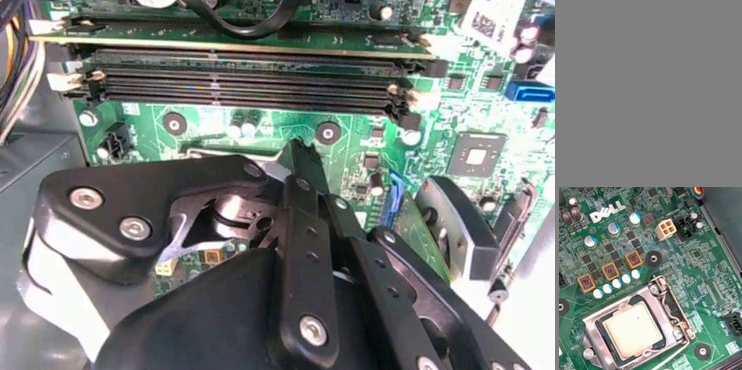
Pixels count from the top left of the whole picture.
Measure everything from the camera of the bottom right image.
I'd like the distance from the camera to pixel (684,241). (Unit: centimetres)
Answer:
19.4 cm
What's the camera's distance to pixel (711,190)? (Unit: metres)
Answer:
0.193 m
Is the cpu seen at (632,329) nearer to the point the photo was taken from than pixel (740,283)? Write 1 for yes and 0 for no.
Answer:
1
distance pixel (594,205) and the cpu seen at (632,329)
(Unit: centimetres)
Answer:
9.5 cm
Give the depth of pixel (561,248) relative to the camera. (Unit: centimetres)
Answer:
17.5 cm
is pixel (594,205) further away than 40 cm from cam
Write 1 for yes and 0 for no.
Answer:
0
